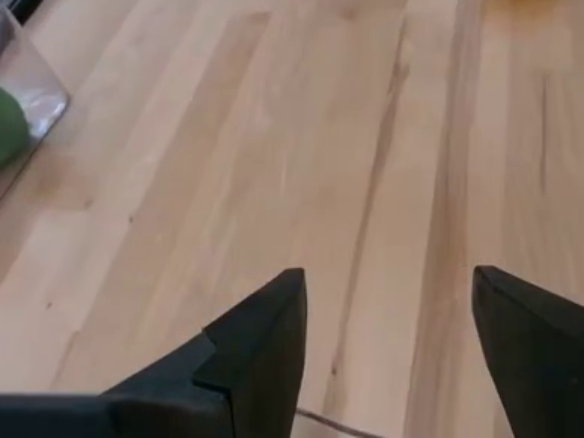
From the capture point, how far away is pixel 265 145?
16.04 inches

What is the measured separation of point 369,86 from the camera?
408mm

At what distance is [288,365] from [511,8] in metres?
0.432

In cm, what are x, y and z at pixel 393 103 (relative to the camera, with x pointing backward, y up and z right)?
(-39.0, 9.5, 8.3)

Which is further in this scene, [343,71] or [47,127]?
[47,127]

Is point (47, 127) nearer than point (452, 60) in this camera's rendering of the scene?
No

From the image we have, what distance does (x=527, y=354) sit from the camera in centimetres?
7.6

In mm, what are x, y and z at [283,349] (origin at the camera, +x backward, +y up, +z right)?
(-85, -22, -1)

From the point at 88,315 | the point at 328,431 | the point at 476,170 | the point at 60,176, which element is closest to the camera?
the point at 328,431

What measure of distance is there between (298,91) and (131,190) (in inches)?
6.55

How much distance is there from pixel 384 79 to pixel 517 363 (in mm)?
360

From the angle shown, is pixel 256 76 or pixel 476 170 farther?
pixel 256 76

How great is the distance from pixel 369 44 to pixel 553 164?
0.665 feet

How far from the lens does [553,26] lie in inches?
15.12

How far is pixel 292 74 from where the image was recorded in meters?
0.445

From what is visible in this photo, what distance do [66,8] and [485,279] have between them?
69.5cm

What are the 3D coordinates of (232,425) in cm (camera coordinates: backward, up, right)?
(-6.2, -2.6, -0.7)

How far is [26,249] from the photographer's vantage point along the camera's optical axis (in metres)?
0.426

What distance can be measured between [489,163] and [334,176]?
0.113 metres

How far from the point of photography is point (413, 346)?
0.930ft

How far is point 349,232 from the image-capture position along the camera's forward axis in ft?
1.112

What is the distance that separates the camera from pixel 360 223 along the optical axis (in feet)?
1.115

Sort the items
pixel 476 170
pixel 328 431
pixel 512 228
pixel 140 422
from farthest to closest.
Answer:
pixel 476 170 → pixel 512 228 → pixel 328 431 → pixel 140 422
